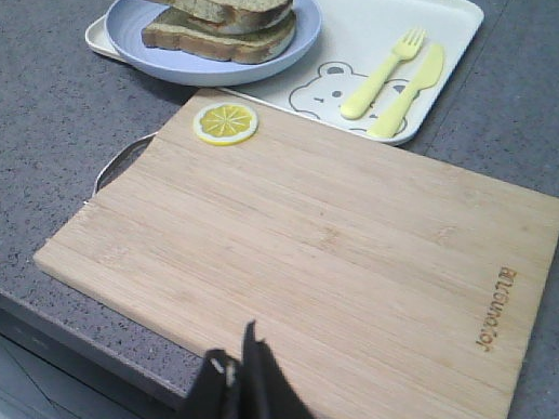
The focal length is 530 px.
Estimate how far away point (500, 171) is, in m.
0.450
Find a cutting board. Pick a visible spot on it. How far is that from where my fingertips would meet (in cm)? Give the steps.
Where the fingertips would meet: at (242, 388), depth ≈ 11.7 cm
Cutting board: at (320, 256), depth ≈ 38.3 cm
Forward = object depth - fingertip depth = 38.3 - 11.7 = 26.6 cm
Right of the fingertips ≈ 6.3 cm
Down from the fingertips ≈ -2.2 cm
Straight-line distance = sqrt(forward^2 + right^2 + down^2) = sqrt(26.6^2 + 6.3^2 + (-2.2)^2) = 27.4 cm
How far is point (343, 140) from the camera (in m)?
0.458
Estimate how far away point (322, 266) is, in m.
0.377
